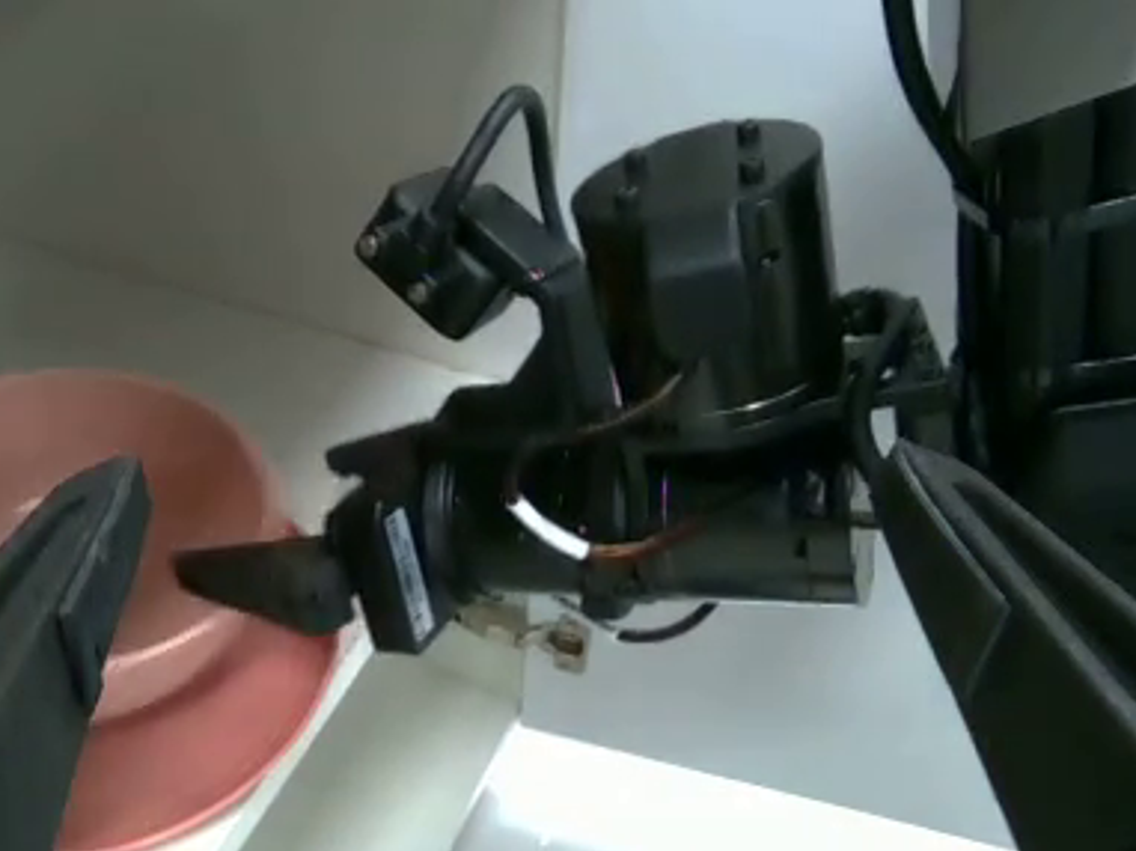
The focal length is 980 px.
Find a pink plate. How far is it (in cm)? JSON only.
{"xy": [176, 757], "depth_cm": 34.8}
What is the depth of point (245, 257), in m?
0.544
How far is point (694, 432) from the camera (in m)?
0.275
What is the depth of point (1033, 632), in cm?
9.7
